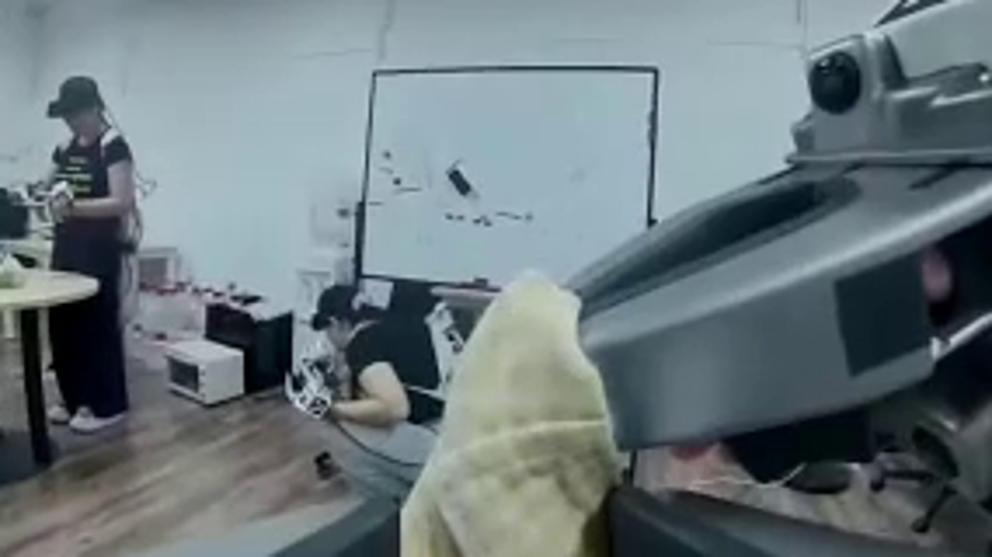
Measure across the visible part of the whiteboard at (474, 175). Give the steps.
True size ≈ 118.6 cm
Endpoints: (367, 175), (652, 175)
Apparent size = 652 − 367 = 285 px
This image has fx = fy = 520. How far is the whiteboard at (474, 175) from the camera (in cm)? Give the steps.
Depth = focal length × true size ÷ apparent size = 520 × 118.6 ÷ 285 = 216.4 cm
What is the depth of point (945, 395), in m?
0.11
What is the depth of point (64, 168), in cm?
202.9
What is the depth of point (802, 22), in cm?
256.8
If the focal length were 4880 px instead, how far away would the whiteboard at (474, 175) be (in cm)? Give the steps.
Depth = focal length × true size ÷ apparent size = 4880 × 118.6 ÷ 285 = 2030.8 cm
